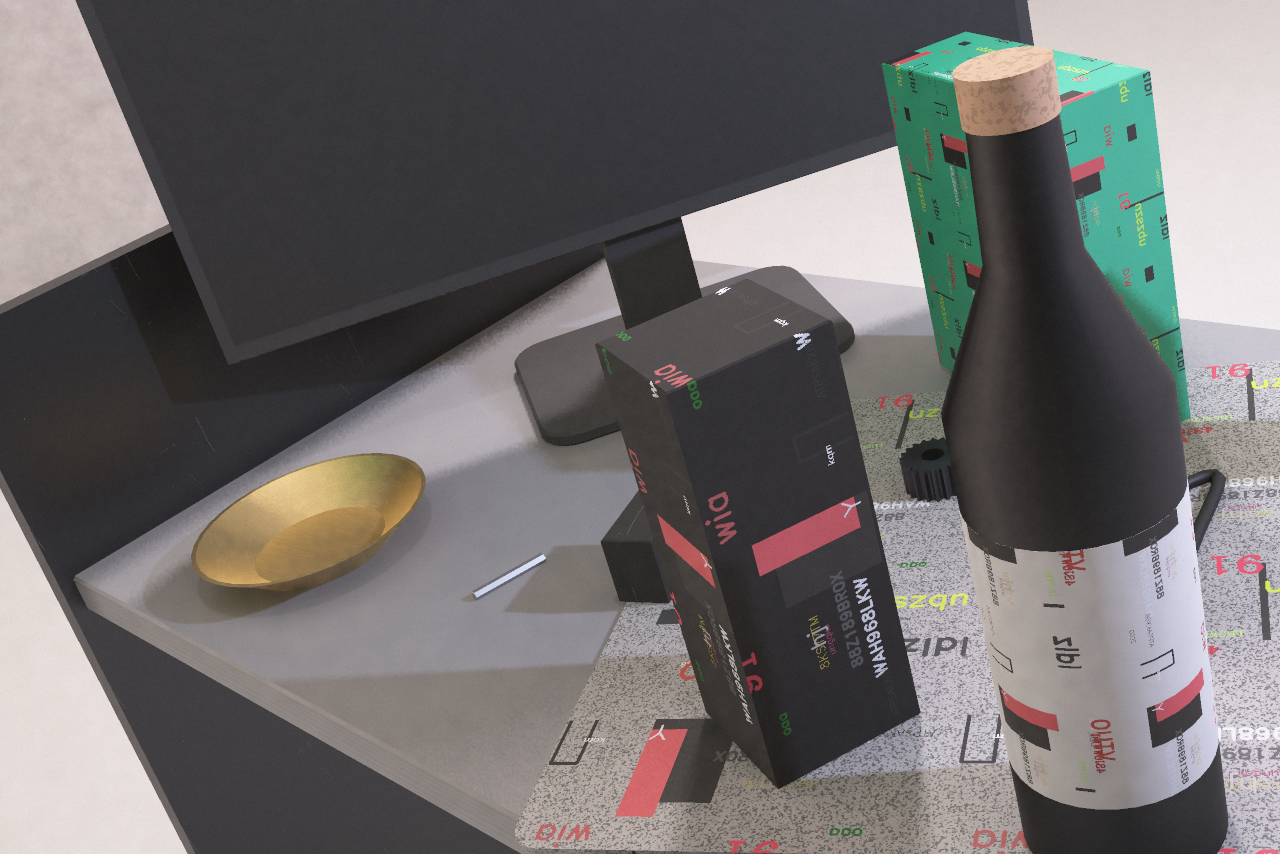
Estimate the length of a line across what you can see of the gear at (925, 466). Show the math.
Physical size: about 3.3 cm
Opposite edges: (921, 442), (932, 499)
Apparent size = sqrt((932 - 921)^2 + (499 - 442)^2) = 58 px
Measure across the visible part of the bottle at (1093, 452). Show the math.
Physical size: about 7.3 cm
Opposite edges: (952, 470), (1182, 442)
Apparent size = sqrt((1182 - 952)^2 + (470 - 442)^2) = 232 px
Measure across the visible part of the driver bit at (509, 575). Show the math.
Physical size: about 4.7 cm
Opposite edges: (473, 596), (544, 556)
Apparent size = sqrt((544 - 473)^2 + (596 - 556)^2) = 81 px
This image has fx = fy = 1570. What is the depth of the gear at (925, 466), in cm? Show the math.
Depth = focal length * physical size / apparent size = 1570 * 3.3 / 58 = 89.3 cm
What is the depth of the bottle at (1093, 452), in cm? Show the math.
Depth = focal length * physical size / apparent size = 1570 * 7.3 / 232 = 49.4 cm
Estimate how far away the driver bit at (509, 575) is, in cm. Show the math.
Depth = focal length * physical size / apparent size = 1570 * 4.7 / 81 = 91.1 cm
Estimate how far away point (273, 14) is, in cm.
94.6
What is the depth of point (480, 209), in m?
1.020
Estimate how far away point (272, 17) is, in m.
0.947
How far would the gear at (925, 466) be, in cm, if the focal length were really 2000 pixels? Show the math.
Depth = focal length * physical size / apparent size = 2000 * 3.3 / 58 = 113.8 cm
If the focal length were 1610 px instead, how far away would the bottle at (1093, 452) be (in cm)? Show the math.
Depth = focal length * physical size / apparent size = 1610 * 7.3 / 232 = 50.7 cm
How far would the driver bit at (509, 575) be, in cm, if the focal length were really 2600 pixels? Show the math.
Depth = focal length * physical size / apparent size = 2600 * 4.7 / 81 = 150.9 cm
